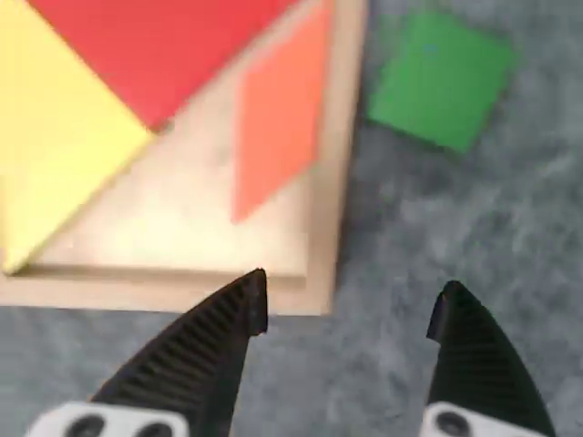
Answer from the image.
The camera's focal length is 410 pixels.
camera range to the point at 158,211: 144 millimetres
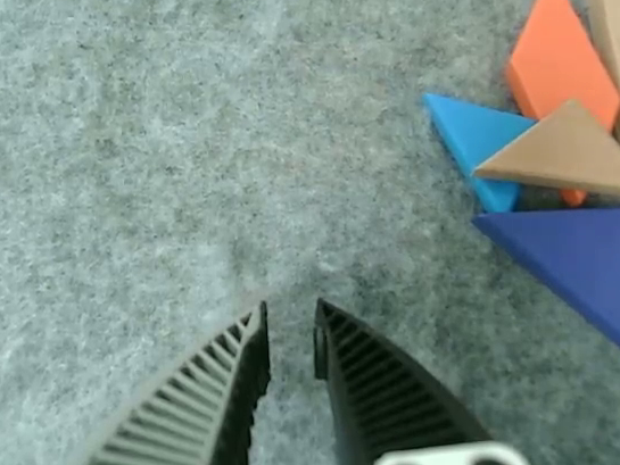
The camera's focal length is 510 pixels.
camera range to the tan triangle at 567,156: 143 millimetres
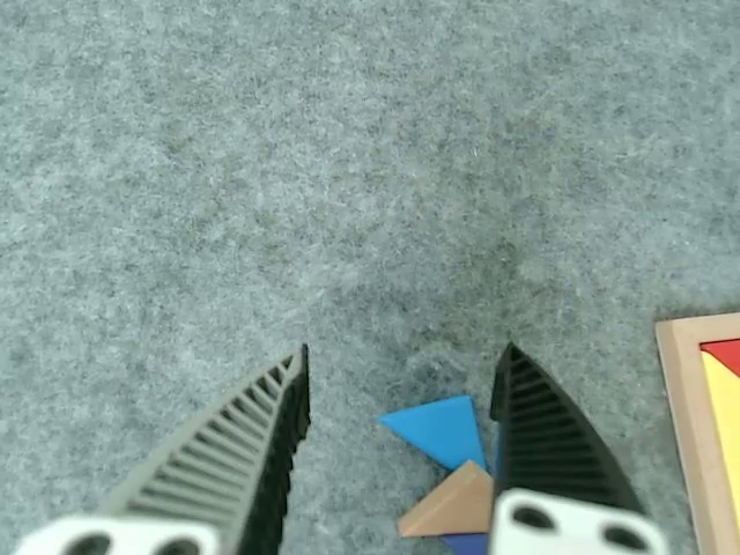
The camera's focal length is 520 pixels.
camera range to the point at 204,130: 202 millimetres
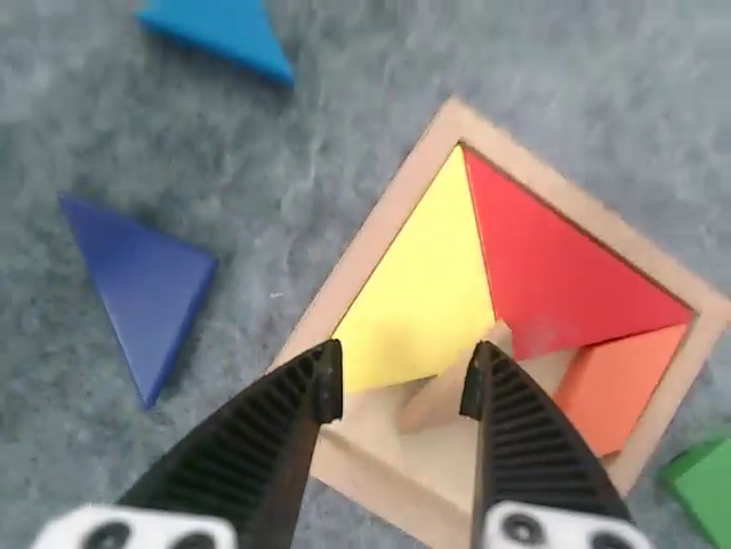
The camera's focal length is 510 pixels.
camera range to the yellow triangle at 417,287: 164 millimetres
